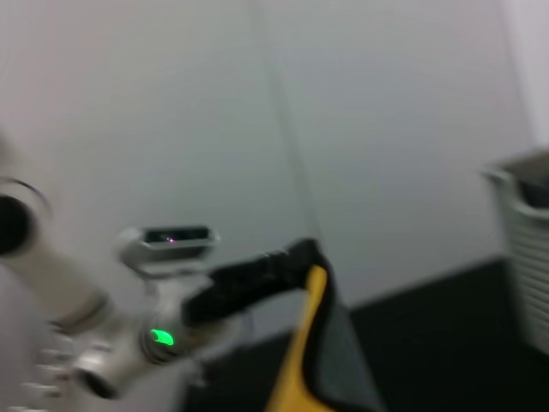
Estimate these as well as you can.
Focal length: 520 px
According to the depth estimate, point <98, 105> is 76.8 cm from the camera.
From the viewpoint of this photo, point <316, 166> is 84.2 cm away.
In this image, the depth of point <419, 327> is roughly 69.2 cm.
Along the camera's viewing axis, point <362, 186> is 86.0 cm out.
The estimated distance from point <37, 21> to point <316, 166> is 45.8 cm.
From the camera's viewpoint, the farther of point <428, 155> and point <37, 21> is point <428, 155>.
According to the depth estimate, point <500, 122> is 89.6 cm from the camera.
